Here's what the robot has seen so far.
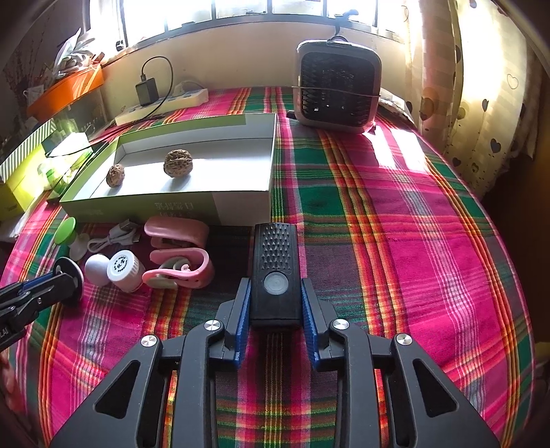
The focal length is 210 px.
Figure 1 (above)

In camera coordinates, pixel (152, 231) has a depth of 130 mm.
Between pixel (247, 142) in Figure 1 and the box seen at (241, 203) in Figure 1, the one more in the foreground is the box seen at (241, 203) in Figure 1.
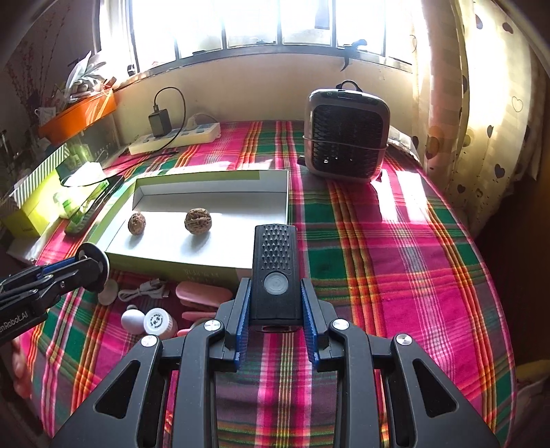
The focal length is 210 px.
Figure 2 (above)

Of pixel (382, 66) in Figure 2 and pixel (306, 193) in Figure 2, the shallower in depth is pixel (306, 193) in Figure 2.
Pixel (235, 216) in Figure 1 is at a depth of 151 mm.
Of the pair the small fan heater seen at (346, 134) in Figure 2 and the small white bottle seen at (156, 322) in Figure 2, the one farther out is the small fan heater.
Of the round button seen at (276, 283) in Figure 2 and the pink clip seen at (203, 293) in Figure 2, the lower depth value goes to the round button.
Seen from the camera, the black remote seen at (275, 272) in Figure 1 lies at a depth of 113 mm.
